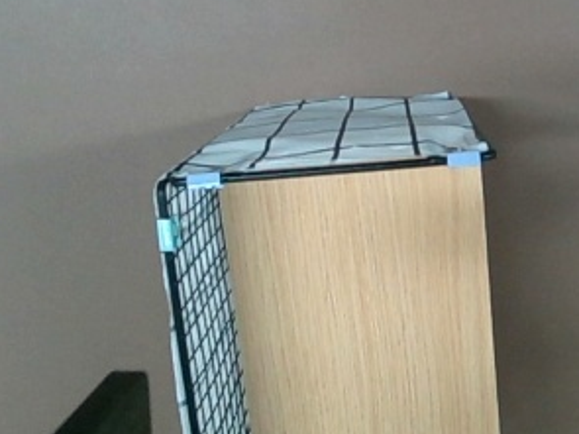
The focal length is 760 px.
- What's the depth of the spot at pixel (x=16, y=89) in this frame? Use mm. Format: JSON
- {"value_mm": 582}
- I'm trying to tell which is farther from the camera, the spot at pixel (x=540, y=399) or the spot at pixel (x=364, y=293). Format: JSON
- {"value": "spot at pixel (x=540, y=399)"}
- Does the spot at pixel (x=442, y=321) appear closer to the camera than the spot at pixel (x=446, y=87) in this picture? Format: JSON
- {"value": true}
- distance camera the spot at pixel (x=232, y=273)
Use mm. Format: JSON
- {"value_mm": 411}
- I need to know if the spot at pixel (x=487, y=405) is closer than 300 millimetres to the camera. Format: JSON
- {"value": false}
- need distance the spot at pixel (x=16, y=89) to the spot at pixel (x=232, y=273)
Use mm. Format: JSON
- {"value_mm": 268}
